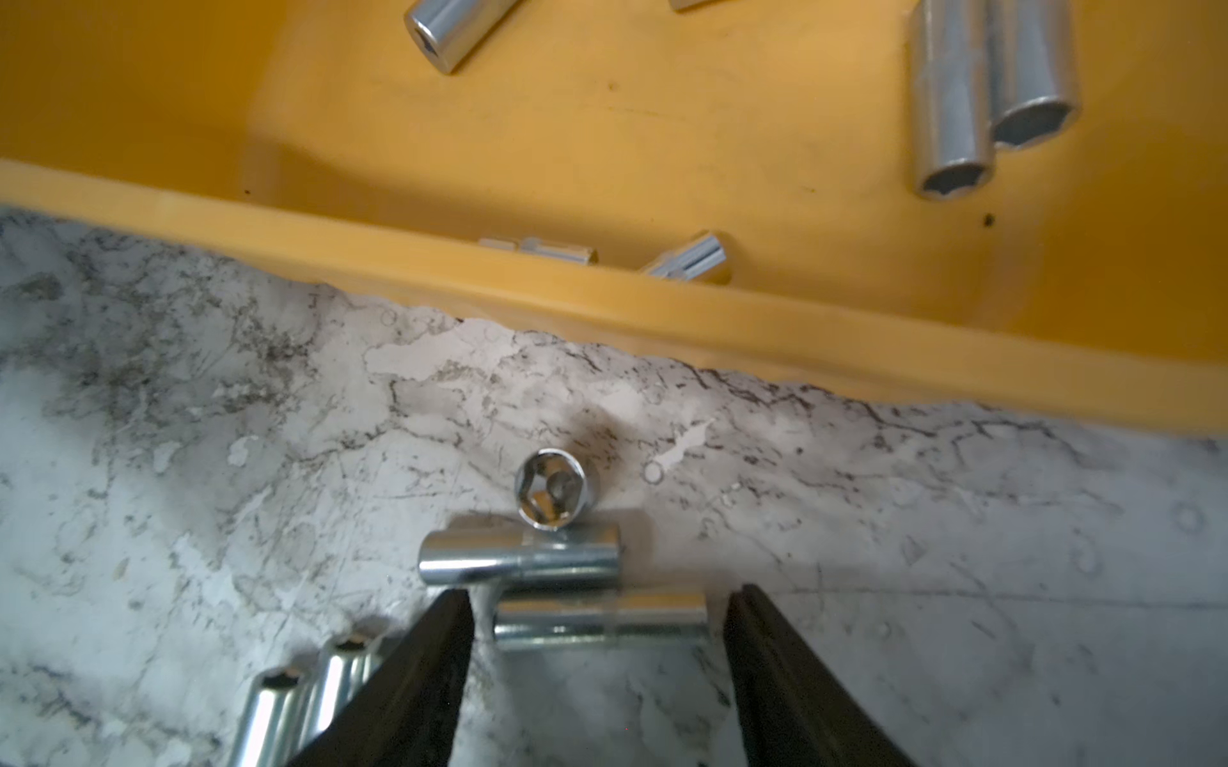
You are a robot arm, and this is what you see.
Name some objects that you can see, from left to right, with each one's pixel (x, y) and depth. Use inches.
silver metal socket: [269, 728], 3.9 in
silver metal socket: [346, 662], 3.9 in
silver metal socket: [552, 488], 3.7 in
silver metal socket: [578, 554], 3.8 in
silver metal socket: [641, 617], 3.7 in
silver metal socket: [703, 257], 4.1 in
silver metal socket: [953, 151], 3.9 in
silver metal socket: [1035, 89], 3.7 in

